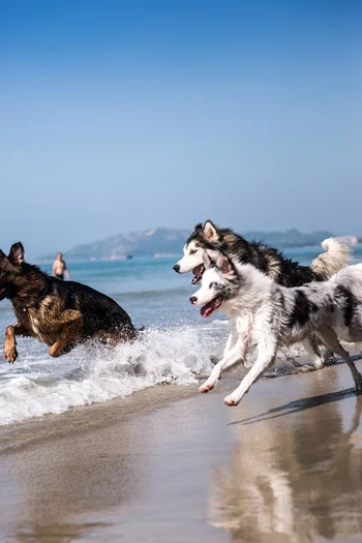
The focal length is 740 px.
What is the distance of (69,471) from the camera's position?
4.91m

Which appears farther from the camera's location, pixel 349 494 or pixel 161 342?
pixel 161 342

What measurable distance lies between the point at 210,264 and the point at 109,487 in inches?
99.2

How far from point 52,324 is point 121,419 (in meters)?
2.81

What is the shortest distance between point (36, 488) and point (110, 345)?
201 inches

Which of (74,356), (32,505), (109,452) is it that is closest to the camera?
(32,505)

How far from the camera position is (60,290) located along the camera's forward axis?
9423mm

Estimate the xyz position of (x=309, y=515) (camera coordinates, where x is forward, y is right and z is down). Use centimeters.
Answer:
(349, 62, 117)

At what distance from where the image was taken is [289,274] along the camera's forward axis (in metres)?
9.05

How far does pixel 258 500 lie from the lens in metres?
3.85

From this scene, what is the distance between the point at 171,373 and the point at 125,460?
3927 mm

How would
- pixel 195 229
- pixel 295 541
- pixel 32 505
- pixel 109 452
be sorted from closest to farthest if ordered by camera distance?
pixel 295 541, pixel 32 505, pixel 109 452, pixel 195 229

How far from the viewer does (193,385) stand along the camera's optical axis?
8436mm

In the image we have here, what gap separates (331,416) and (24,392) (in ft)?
11.3

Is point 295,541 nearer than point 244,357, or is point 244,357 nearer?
point 295,541

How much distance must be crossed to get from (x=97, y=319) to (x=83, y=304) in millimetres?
283

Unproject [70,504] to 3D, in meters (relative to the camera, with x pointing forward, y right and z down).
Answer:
(4.14, -0.62, 1.32)

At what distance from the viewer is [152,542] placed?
3412 millimetres

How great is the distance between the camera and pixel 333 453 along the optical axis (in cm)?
463

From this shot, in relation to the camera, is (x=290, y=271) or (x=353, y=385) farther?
(x=290, y=271)

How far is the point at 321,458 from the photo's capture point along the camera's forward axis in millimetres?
4541

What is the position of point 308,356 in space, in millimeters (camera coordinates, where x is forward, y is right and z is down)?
(9677, 1686, 1119)

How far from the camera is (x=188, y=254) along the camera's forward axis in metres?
8.68
